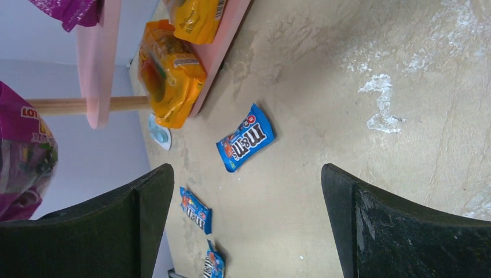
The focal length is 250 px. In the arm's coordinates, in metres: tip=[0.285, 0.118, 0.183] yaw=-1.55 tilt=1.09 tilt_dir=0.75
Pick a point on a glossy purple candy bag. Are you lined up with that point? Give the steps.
Glossy purple candy bag: pixel (28, 143)
Where the gripper would land if it went straight down: (381, 139)
Offset right in the picture ≈ -0.205 m
Offset up in the picture ≈ -0.001 m
Picture right, in the arm's axes = (cos(yaw), sin(yaw)) = (cos(-1.55), sin(-1.55)) = (0.021, -1.000)
Picture up, in the arm's axes = (-sin(yaw), cos(yaw)) = (1.000, 0.021)
Move = offset right × picture right + offset up × picture up = -0.205 × (0.021, -1.000) + (-0.001) × (1.000, 0.021) = (-0.005, 0.205) m
New position = tip + move = (0.285, 0.118) + (-0.005, 0.205) = (0.280, 0.323) m
Distance to move = √((-0.005)² + 0.205²) = 0.205 m
Lined up (within 0.02 m)? 0.205 ≥ 0.02, so no
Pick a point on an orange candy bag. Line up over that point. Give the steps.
Orange candy bag: pixel (171, 72)
Where the gripper would land if it went straight down: (381, 139)
Offset right in the picture ≈ -0.315 m
Offset up in the picture ≈ 0.086 m
Picture right, in the arm's axes = (cos(yaw), sin(yaw)) = (cos(-1.55), sin(-1.55)) = (0.021, -1.000)
Picture up, in the arm's axes = (-sin(yaw), cos(yaw)) = (1.000, 0.021)
Move = offset right × picture right + offset up × picture up = -0.315 × (0.021, -1.000) + 0.086 × (1.000, 0.021) = (0.079, 0.317) m
New position = tip + move = (0.285, 0.118) + (0.079, 0.317) = (0.364, 0.435) m
Distance to move = √(0.079² + 0.317²) = 0.327 m
Lined up to begin with (within 0.02 m)? 0.327 ≥ 0.02, so no
